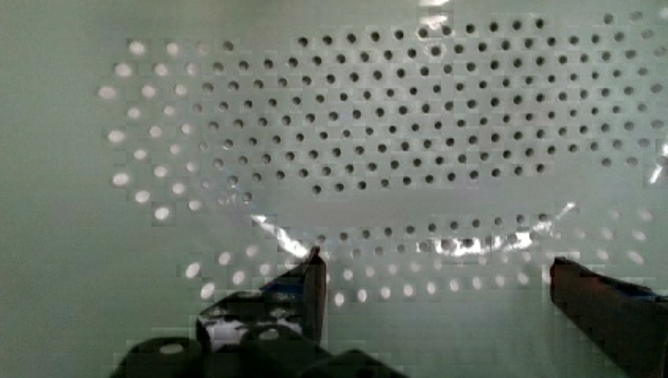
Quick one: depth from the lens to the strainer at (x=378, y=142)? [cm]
18.1
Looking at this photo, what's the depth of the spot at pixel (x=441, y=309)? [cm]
18.4
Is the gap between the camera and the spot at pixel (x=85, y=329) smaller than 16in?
Yes.
